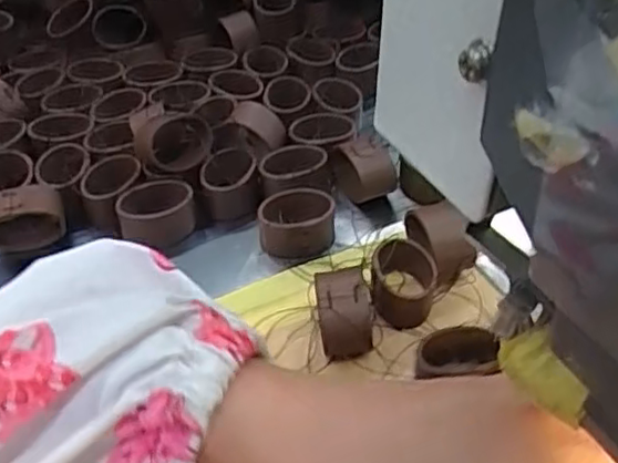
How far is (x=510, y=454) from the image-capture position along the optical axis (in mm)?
181

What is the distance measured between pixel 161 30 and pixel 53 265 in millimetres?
230

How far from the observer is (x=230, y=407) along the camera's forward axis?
186mm

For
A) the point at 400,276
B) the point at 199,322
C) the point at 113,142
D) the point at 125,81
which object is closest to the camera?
the point at 199,322

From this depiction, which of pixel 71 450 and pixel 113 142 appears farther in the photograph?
pixel 113 142

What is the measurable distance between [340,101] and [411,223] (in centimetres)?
8.9

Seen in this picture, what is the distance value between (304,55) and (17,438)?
0.279 meters

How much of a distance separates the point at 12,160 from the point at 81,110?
46 mm

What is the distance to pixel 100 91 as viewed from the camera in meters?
0.373

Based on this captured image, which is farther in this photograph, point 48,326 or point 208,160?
point 208,160

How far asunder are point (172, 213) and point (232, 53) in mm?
130

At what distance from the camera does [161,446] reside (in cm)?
18.0

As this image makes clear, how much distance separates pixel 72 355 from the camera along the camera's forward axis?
185 millimetres

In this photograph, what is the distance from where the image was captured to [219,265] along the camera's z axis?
309 mm

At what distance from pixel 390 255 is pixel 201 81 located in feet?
0.510

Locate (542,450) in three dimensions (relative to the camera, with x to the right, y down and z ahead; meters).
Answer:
(0.058, 0.054, 0.181)

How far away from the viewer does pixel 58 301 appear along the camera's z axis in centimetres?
19.6

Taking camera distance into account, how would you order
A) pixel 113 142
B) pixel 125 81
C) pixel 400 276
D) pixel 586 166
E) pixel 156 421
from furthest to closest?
1. pixel 125 81
2. pixel 113 142
3. pixel 400 276
4. pixel 156 421
5. pixel 586 166

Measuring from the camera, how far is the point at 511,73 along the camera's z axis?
116 millimetres

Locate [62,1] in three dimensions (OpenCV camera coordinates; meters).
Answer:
(-0.146, -0.136, 0.425)

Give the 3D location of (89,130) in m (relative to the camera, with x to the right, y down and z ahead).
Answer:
(-0.106, -0.049, 0.346)

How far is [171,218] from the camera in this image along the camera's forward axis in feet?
1.020

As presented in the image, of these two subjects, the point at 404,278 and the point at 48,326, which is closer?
the point at 48,326
